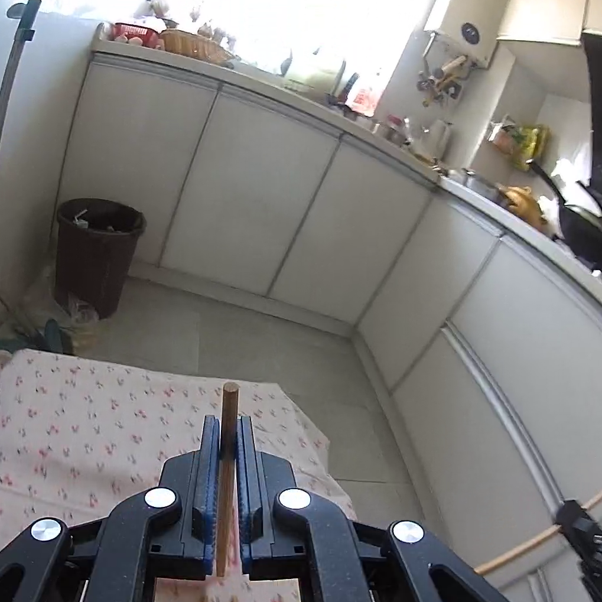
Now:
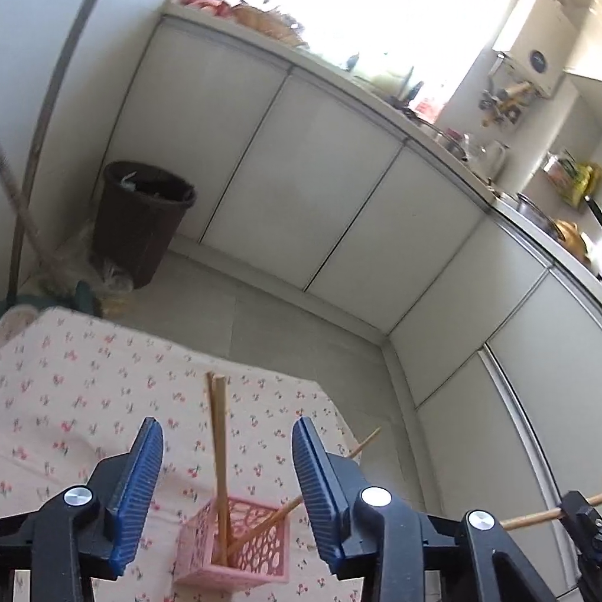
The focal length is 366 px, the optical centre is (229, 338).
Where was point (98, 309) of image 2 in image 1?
[67, 343]
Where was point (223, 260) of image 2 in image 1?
[183, 279]
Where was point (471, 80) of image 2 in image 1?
[406, 63]
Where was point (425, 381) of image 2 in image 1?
[395, 366]
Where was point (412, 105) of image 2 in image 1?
[349, 98]
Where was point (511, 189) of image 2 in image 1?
[459, 164]
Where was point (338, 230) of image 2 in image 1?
[288, 233]
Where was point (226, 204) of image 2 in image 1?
[178, 225]
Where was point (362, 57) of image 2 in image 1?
[294, 59]
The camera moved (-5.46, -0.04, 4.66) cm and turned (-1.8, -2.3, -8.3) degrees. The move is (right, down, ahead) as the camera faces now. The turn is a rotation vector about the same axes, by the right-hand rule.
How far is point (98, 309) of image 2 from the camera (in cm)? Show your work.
Match in image 1: (67, 343)
Lens distortion: too large to triangulate
Estimated depth: about 80.9 cm
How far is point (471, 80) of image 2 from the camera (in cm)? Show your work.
Match in image 1: (406, 63)
Lens distortion: too large to triangulate
Estimated depth: about 104.1 cm
